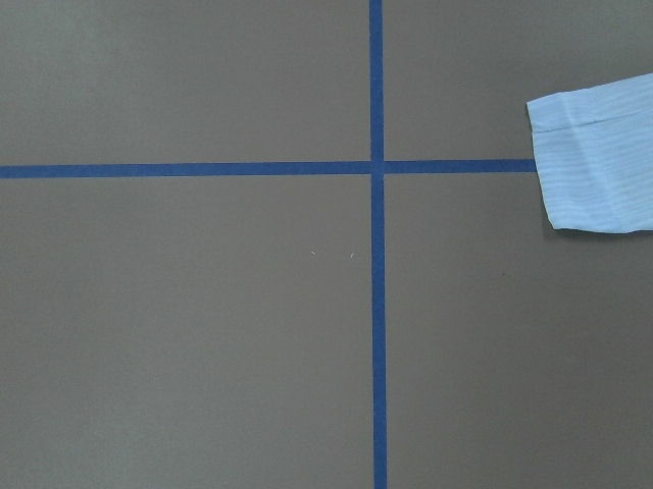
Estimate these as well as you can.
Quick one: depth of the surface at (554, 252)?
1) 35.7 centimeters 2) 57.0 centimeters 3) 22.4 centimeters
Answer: 1
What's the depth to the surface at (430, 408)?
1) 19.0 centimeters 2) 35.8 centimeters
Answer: 2
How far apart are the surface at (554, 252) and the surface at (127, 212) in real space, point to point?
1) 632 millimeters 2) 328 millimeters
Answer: 2
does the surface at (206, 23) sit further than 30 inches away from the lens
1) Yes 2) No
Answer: 2
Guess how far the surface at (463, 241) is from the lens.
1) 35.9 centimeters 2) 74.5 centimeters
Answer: 1
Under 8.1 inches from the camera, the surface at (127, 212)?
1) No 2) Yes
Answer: 1
